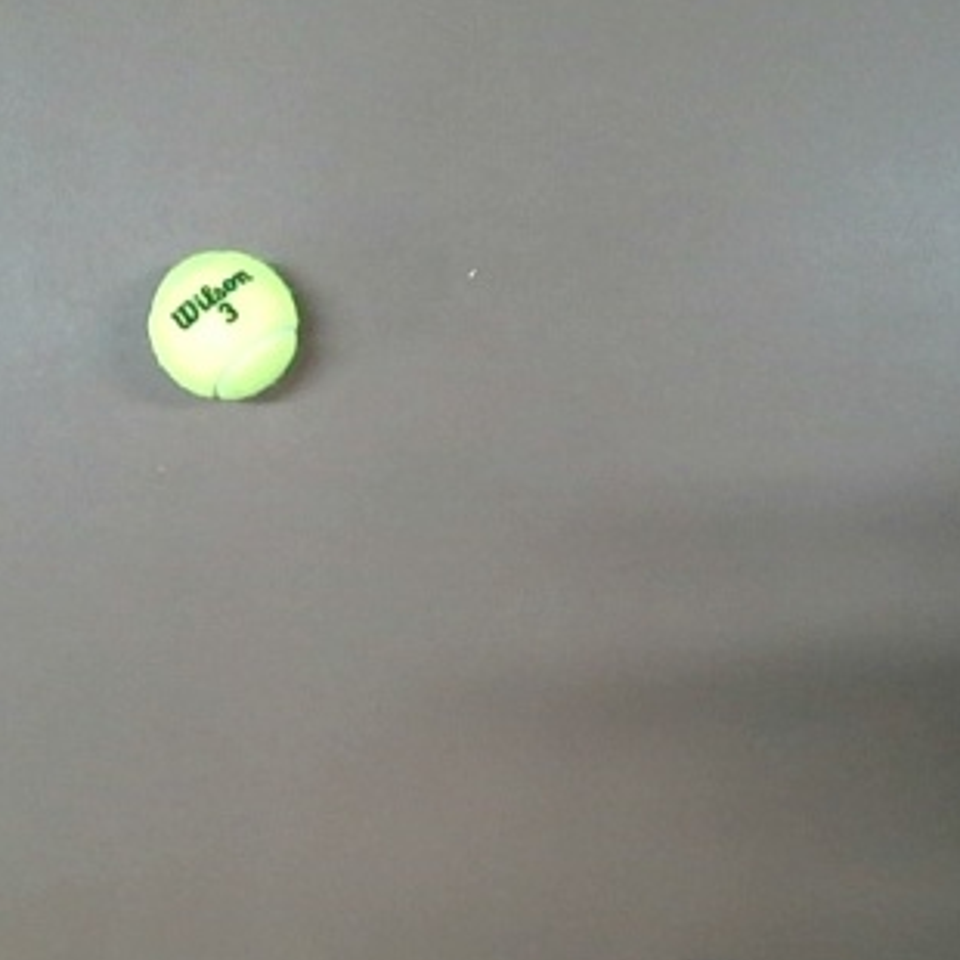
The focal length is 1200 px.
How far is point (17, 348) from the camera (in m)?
0.595
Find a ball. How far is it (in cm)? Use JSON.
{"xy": [227, 320], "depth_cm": 53.6}
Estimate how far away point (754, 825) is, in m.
0.641
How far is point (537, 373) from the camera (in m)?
0.602
